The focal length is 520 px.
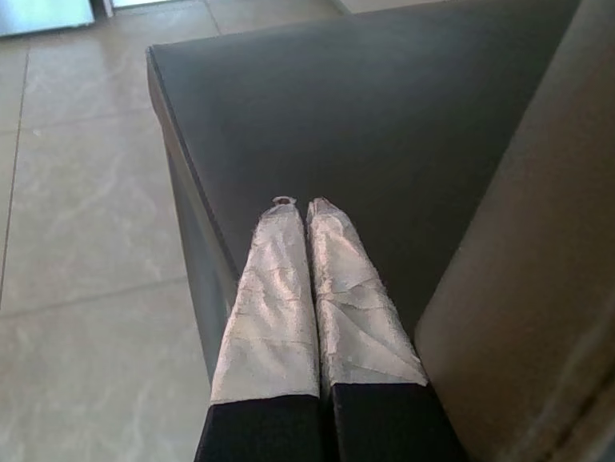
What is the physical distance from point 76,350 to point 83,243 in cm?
24.7

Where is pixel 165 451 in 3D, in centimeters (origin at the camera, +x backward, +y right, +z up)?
(-73.7, -20.9, -32.4)

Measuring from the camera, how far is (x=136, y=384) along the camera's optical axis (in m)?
0.81

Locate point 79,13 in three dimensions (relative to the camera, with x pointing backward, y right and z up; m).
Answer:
(-1.596, -0.722, 0.691)

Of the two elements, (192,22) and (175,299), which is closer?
(175,299)

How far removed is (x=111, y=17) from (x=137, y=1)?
141 millimetres

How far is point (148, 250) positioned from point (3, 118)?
0.63 m

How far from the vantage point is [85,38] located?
1.57 m

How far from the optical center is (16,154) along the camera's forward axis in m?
1.18

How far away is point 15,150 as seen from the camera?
1.19 m

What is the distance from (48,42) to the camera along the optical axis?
1.54 meters

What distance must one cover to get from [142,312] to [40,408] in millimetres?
226

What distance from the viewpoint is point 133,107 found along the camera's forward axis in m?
1.33

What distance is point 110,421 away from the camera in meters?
0.76

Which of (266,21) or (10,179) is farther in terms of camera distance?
(266,21)

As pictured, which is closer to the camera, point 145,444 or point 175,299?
point 145,444

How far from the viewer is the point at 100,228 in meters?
1.03
